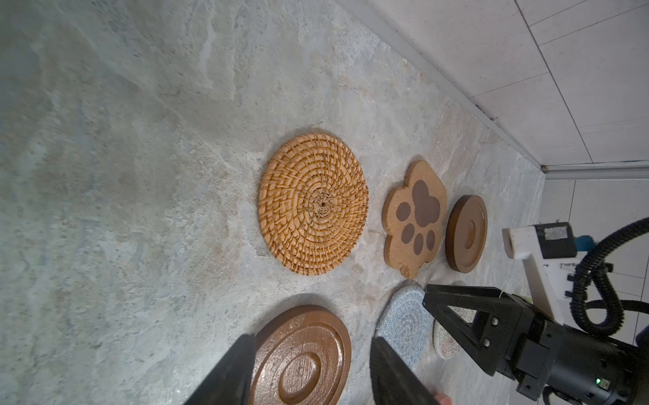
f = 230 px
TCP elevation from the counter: 8.4 centimeters
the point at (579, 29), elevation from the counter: 9.9 centimeters
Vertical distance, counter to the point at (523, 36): 6.3 centimeters
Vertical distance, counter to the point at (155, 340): 0.0 centimeters
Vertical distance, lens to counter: 15.6 centimeters
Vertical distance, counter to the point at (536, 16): 7.7 centimeters
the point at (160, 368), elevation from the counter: 0.0 centimeters
